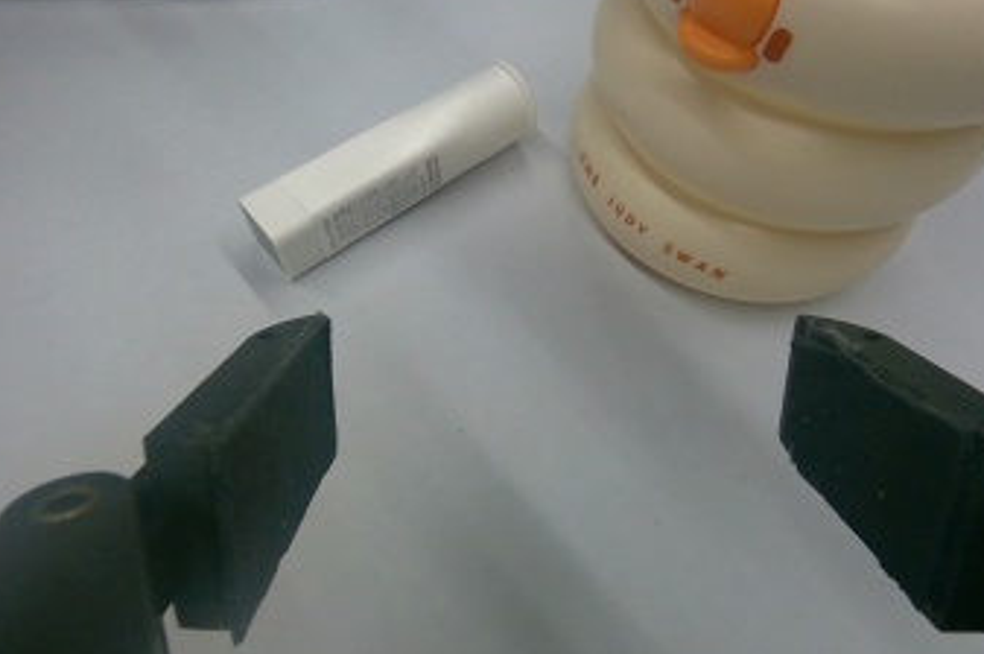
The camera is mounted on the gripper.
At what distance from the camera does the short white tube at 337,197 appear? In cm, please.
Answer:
16.5
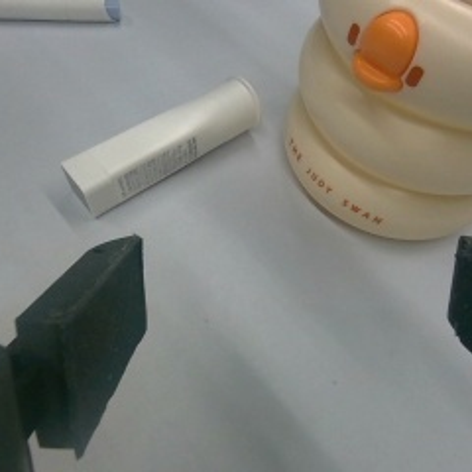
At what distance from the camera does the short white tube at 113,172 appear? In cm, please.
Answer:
16.4
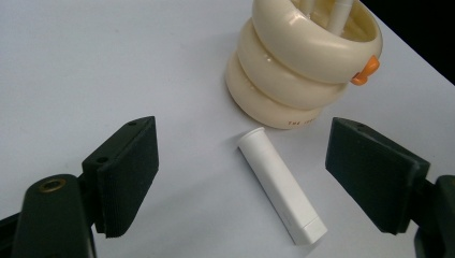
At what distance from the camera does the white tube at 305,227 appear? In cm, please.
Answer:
15.7
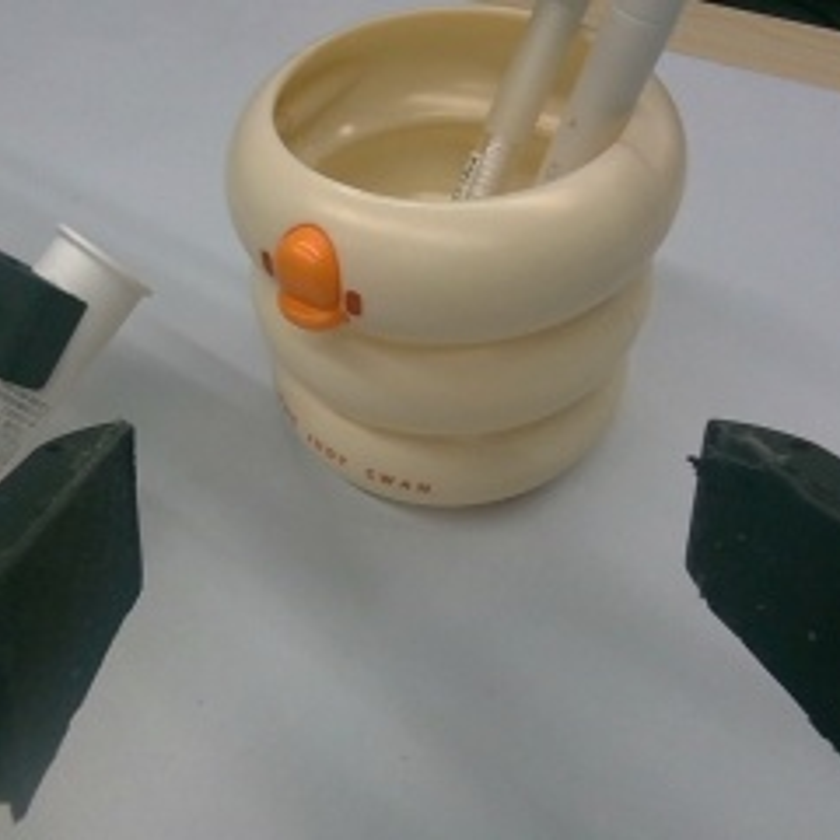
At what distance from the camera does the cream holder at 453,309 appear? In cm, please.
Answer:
14.6
